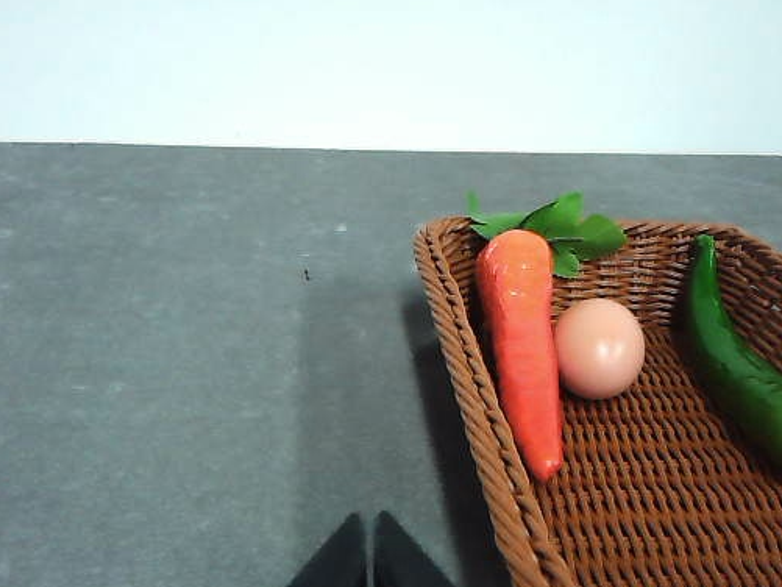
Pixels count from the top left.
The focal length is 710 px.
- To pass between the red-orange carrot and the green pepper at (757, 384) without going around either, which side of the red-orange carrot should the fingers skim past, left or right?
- right
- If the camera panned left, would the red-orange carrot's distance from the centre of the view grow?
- yes
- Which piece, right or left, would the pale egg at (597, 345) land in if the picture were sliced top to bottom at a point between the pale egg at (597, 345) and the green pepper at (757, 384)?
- left
